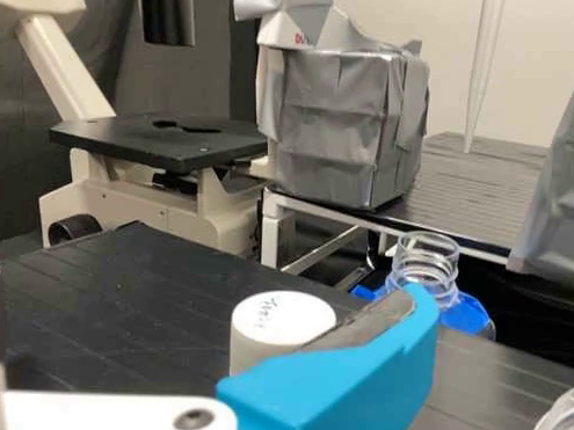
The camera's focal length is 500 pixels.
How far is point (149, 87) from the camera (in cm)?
115.2
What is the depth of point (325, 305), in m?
0.194
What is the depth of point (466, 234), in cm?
36.6
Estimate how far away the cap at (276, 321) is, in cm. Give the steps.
Physical size ≈ 3.8 cm
Edge pixels: (230, 340), (326, 302)
Apparent size = √((326 − 230)² + (340 − 302)²) = 103 px
Distance from the camera = focal length × physical size / apparent size = 500 × 3.8 / 103 = 18.4 cm
